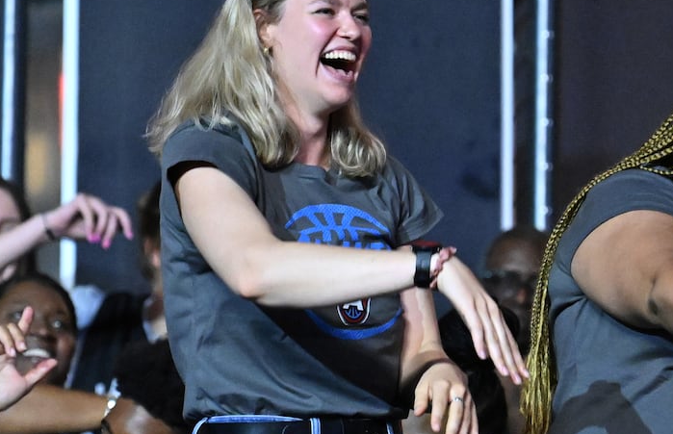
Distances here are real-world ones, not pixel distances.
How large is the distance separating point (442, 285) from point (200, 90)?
30.8 inches

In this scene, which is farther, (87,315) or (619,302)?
(87,315)

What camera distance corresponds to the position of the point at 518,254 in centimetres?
1167

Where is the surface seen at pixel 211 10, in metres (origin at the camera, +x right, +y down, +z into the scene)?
(-0.38, -0.63, 12.31)

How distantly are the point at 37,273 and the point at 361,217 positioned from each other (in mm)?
4399

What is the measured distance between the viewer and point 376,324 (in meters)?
6.87

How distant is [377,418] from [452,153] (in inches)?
226

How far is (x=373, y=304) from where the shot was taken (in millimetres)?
6844

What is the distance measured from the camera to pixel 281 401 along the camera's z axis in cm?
665

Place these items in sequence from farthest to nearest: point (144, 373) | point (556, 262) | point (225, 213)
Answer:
point (144, 373) → point (556, 262) → point (225, 213)

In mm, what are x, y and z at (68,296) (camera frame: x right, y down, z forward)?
(-734, 219, 11077)

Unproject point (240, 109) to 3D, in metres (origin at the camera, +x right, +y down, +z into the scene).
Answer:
(-0.16, -0.18, 6.86)

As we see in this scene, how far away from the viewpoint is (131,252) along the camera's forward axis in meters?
12.4

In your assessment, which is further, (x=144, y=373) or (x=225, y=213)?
(x=144, y=373)

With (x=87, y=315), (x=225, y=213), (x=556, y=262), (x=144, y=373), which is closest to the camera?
(x=225, y=213)

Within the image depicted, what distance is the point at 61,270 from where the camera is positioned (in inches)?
494

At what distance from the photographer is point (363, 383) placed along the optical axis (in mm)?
6830

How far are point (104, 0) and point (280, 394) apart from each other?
5692 mm

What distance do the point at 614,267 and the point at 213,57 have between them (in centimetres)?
80

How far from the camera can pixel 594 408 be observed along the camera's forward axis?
7256 millimetres

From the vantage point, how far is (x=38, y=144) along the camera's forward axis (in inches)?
492

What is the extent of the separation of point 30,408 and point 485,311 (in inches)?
159
